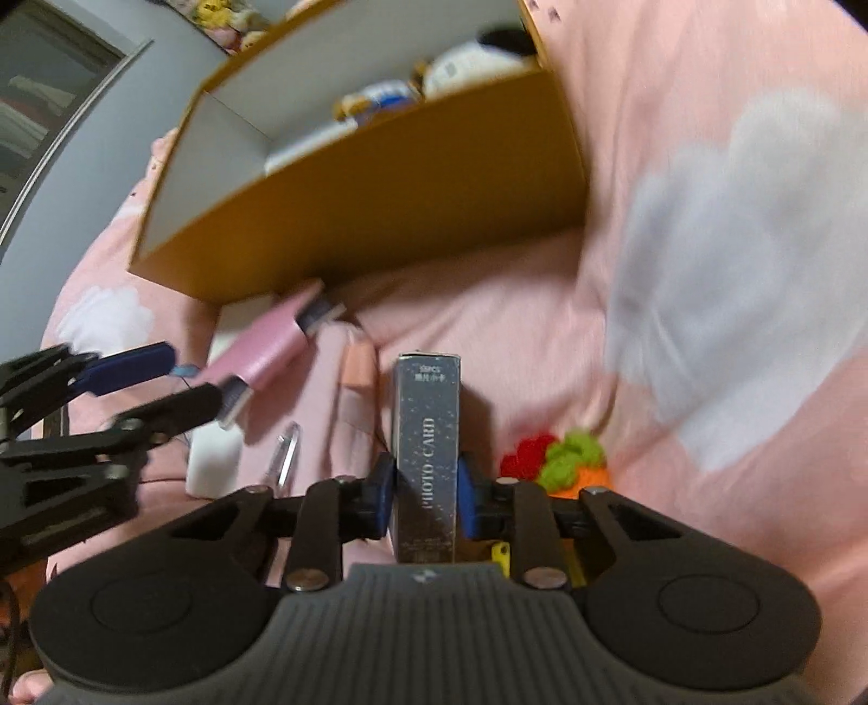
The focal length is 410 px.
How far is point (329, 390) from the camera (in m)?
0.189
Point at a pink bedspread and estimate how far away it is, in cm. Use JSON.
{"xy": [658, 77], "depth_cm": 11.2}
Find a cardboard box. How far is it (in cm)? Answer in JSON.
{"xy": [477, 167], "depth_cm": 15.5}
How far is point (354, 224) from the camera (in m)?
0.195
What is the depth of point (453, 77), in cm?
17.6
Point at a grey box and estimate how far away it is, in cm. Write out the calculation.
Position in the image: (426, 380)
Opposite edges: (396, 457), (457, 459)
Apparent size = √((457 - 396)² + (459 - 457)²) = 61 px
Physical size ≈ 1.8 cm
Depth = focal length × physical size / apparent size = 410 × 1.8 / 61 = 12.1 cm
